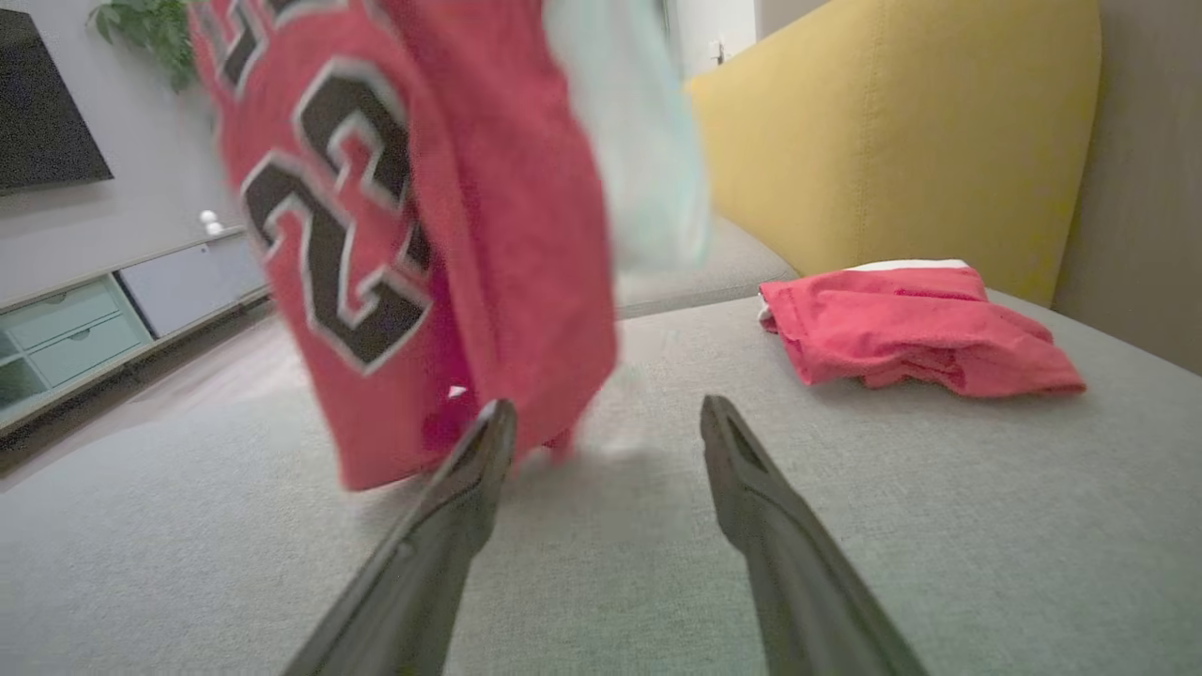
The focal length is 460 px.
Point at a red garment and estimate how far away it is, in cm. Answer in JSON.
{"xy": [886, 325], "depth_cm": 27.7}
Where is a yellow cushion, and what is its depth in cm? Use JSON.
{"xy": [895, 123], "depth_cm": 51.9}
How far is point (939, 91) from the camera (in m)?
0.499
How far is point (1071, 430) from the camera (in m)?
0.237
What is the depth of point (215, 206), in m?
2.796
